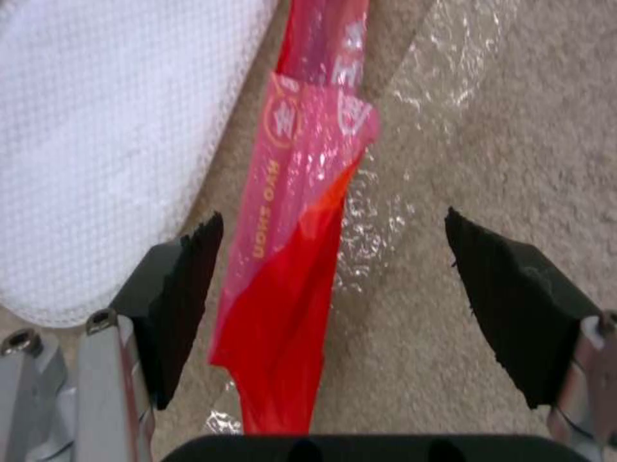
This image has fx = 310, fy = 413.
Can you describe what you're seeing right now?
I see a crumpled wrapper and a textured fabric-like item lying on a speckled beige surface, between and beside my gripper fingers.

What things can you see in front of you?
A red and pink plastic wrapper, clear plastic film, a white textured item, gripper fingers

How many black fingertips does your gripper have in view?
Two

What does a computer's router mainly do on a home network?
Directs data between devices and the internet

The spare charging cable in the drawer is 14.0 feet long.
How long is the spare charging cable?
14.0 feet

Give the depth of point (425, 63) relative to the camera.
Around 173 millimeters

